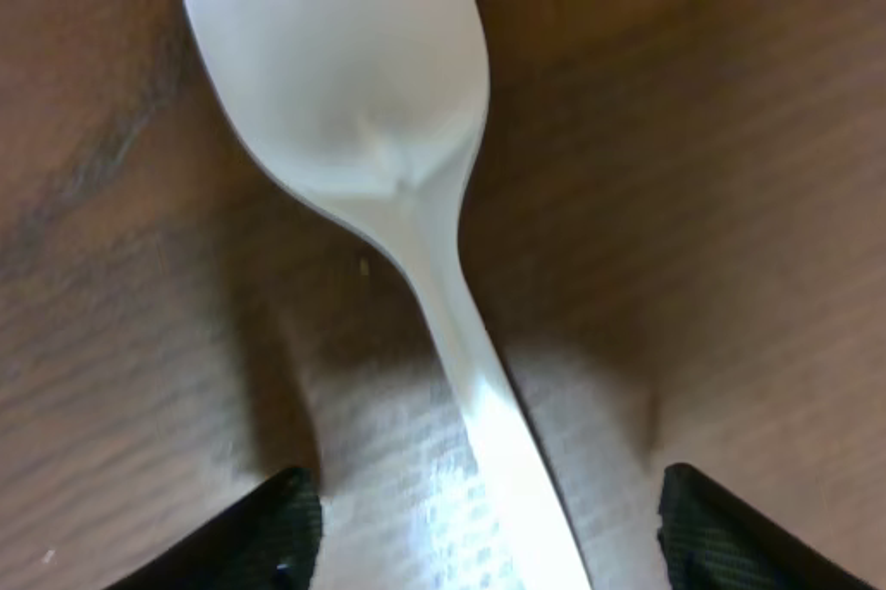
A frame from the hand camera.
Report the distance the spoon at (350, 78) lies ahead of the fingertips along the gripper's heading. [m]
~0.010 metres

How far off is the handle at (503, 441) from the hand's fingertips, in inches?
~0.5 inches

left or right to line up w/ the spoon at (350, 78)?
left

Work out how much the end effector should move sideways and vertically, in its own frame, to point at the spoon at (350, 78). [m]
left 0.017 metres and up 0.068 metres

